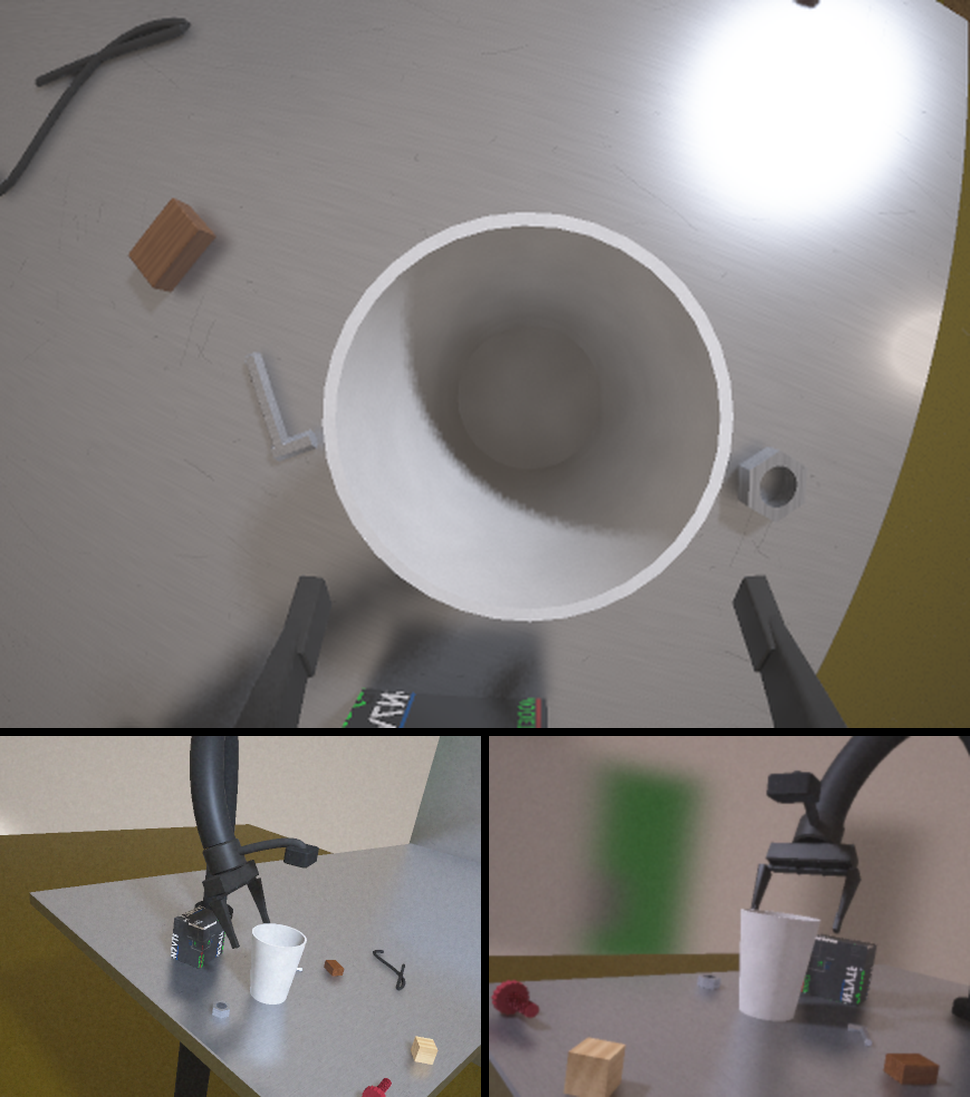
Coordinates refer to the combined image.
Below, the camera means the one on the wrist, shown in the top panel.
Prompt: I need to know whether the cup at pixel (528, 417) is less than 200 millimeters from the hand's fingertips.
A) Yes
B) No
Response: A

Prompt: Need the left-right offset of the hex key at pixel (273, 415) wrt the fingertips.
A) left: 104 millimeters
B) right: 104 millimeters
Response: A

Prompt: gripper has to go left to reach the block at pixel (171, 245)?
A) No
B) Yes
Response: B

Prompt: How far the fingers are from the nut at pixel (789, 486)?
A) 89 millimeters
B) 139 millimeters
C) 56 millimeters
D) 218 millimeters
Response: B

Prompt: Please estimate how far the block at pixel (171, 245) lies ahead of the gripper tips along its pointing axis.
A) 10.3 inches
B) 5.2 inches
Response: B

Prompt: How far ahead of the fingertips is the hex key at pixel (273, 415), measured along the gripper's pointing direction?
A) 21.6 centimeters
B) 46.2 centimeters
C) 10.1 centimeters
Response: C

